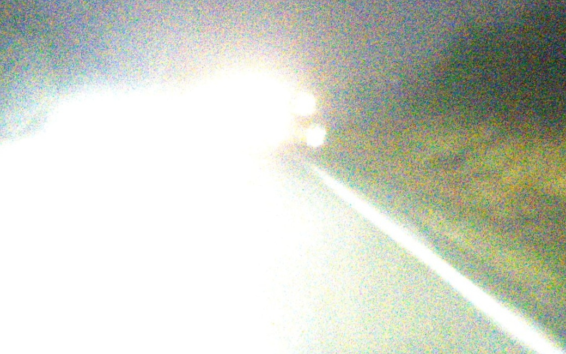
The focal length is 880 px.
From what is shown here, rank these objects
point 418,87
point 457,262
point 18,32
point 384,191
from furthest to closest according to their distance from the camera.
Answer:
1. point 18,32
2. point 418,87
3. point 384,191
4. point 457,262

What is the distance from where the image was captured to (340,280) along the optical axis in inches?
330

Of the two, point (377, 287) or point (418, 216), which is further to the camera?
point (418, 216)

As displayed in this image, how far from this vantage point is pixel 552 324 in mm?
6630

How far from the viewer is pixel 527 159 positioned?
21.3 m

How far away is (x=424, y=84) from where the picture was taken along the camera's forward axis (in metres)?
37.7

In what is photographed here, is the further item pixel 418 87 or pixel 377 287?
pixel 418 87

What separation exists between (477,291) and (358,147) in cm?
3334

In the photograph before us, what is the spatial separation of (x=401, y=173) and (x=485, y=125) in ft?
10.2

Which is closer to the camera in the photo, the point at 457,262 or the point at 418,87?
the point at 457,262

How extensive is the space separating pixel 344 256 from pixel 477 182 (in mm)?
12275

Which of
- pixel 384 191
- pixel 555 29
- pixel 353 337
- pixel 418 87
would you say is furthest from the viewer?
pixel 418 87

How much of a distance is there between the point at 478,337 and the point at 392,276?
7.37 feet

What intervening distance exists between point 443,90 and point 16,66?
19.0 metres

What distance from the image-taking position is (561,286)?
28.6ft

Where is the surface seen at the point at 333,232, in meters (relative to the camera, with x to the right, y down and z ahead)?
(0.66, 0.69, 11.59)

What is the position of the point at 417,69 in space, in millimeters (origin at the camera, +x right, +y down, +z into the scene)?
(5770, -4411, 37684)

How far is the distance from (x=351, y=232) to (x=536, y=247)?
2.36 metres

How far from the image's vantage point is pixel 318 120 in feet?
144

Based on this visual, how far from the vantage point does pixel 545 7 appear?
81.7 ft

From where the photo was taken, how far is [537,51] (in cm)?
2340

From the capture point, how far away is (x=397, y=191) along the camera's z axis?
19317 mm

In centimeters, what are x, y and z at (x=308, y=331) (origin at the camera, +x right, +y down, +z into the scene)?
(19, 108, 656)
